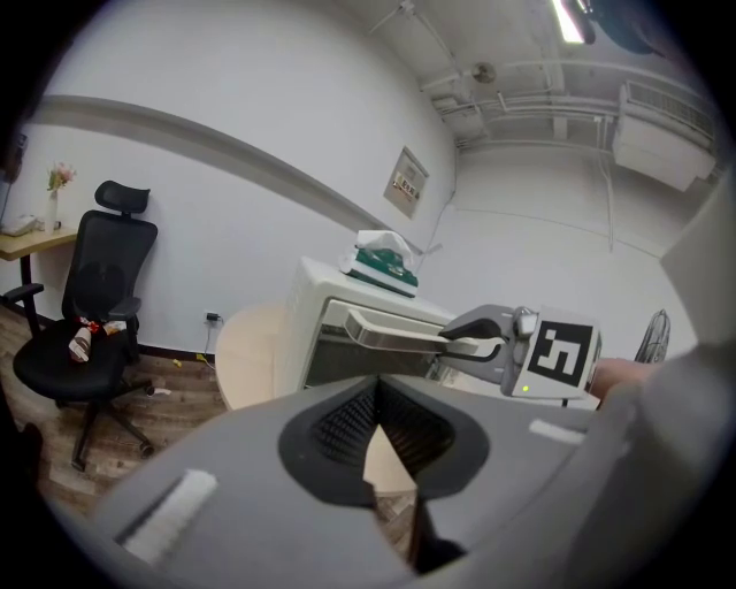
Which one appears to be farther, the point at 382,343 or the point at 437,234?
the point at 437,234

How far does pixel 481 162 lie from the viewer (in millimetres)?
1611

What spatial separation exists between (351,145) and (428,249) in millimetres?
1336

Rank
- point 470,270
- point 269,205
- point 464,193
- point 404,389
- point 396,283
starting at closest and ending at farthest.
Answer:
point 404,389 < point 396,283 < point 269,205 < point 470,270 < point 464,193

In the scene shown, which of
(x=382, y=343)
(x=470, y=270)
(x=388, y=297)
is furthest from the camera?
(x=470, y=270)

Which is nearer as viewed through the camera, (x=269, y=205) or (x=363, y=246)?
(x=363, y=246)

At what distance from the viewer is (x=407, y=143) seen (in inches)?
50.03

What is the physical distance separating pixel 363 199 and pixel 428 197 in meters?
0.87

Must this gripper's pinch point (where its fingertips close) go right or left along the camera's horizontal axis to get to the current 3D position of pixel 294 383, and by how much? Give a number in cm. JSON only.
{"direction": "left", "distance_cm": 10.8}

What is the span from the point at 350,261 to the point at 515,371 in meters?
0.28

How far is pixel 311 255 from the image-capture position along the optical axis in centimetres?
123.2

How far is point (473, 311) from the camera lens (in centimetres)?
22.7

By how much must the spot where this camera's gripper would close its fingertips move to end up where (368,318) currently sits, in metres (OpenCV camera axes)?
(-0.011, -0.020, 0.109)

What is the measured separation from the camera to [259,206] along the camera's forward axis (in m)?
0.90

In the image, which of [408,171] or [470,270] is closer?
[408,171]

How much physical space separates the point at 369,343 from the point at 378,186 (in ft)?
4.61

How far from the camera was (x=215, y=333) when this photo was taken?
94.0 centimetres

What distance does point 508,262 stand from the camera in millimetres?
1322

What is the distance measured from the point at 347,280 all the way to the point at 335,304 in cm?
6.5

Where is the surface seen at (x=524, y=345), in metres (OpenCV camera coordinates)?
(0.169, 0.059, 0.149)

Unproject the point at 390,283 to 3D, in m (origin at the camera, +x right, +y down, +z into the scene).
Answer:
(0.037, -0.016, 0.327)

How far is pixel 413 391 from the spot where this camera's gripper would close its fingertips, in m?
0.03

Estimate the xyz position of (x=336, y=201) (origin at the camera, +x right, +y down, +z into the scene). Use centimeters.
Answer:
(-26.0, -68.1, 120.5)

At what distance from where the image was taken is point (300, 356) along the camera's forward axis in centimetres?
19.7

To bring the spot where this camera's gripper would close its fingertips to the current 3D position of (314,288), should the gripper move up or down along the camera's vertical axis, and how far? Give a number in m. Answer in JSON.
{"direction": "up", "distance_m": 0.058}

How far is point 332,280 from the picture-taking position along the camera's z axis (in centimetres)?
19.2

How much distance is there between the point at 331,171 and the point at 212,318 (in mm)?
1242
